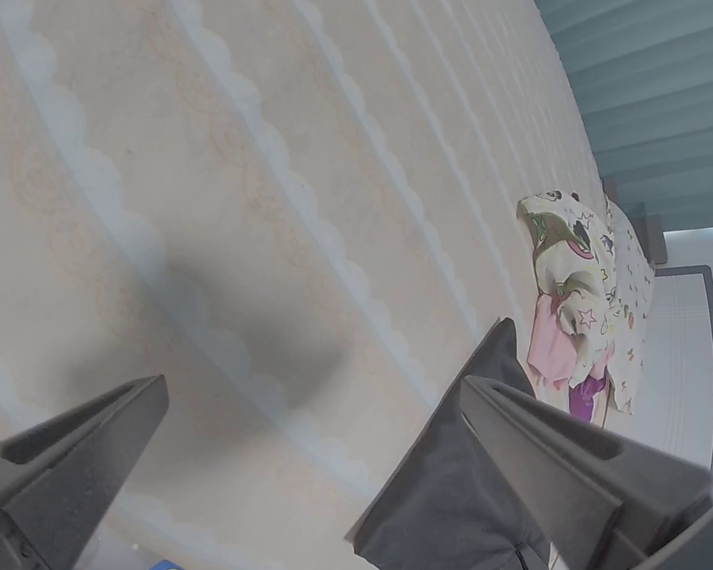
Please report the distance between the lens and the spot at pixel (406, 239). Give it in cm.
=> It's about 21.1 centimetres away.
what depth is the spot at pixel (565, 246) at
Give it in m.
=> It's 0.365 metres away.
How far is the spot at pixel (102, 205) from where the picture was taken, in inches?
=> Roughly 3.6 inches from the viewpoint.
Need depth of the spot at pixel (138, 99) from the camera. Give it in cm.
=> The spot at pixel (138, 99) sits about 9.4 centimetres away.
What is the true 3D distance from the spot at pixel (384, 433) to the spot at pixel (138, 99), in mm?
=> Somewhere around 224 millimetres.
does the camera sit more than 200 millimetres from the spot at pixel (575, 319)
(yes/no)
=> Yes.
